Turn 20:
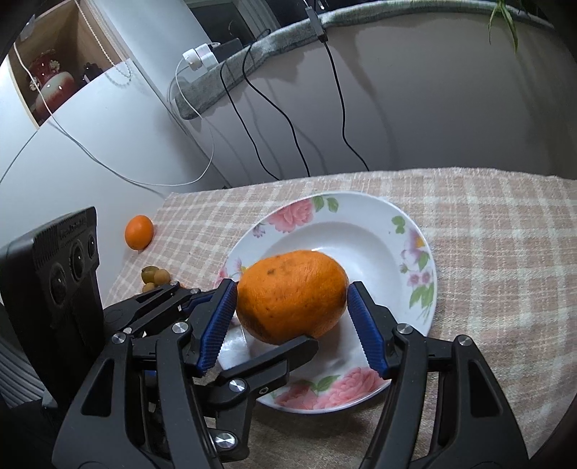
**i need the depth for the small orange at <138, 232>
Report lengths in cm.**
38

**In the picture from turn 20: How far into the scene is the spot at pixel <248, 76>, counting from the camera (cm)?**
36

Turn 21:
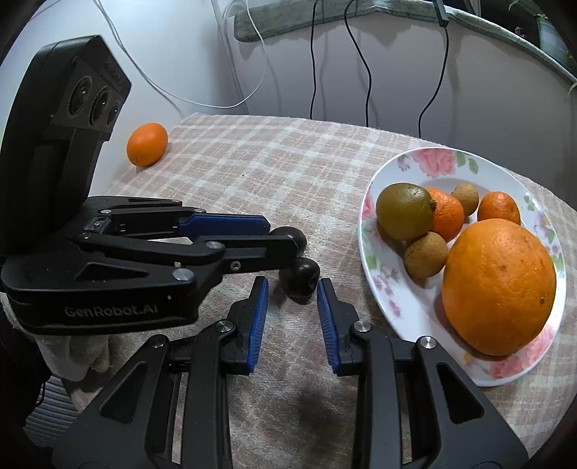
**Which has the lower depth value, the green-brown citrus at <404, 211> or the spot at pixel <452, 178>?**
green-brown citrus at <404, 211>

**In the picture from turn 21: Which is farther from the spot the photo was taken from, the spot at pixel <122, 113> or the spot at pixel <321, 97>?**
spot at pixel <321, 97>

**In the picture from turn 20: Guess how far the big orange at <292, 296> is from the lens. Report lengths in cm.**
11

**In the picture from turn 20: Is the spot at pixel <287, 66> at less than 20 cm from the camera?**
no

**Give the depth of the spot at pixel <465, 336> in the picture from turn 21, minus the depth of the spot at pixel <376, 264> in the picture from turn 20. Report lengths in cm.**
-9

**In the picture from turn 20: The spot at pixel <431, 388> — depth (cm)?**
9

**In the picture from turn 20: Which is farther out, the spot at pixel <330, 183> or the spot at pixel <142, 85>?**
spot at pixel <142, 85>

